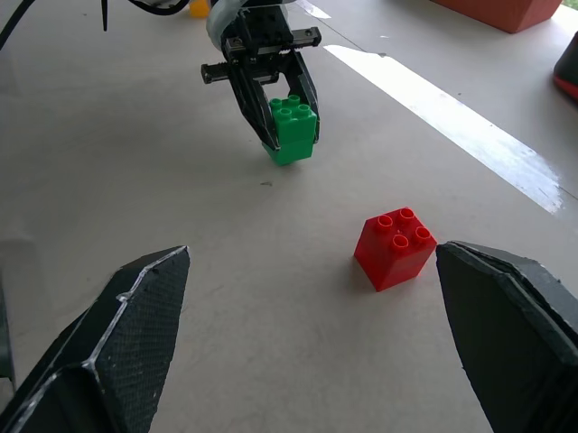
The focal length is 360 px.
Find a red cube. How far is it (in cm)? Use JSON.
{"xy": [396, 244], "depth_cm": 19.6}
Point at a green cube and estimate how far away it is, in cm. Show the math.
Location: (295, 119)
Opposite edges: (286, 164), (295, 95)
Apparent size = sqrt((295 - 286)^2 + (164 - 95)^2) = 70 px
Physical size ≈ 5.2 cm
Distance = focal length * physical size / apparent size = 360 * 5.2 / 70 = 26.7 cm
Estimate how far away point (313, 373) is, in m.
0.18
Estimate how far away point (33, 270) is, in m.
0.21
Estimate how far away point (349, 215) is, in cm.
25.1
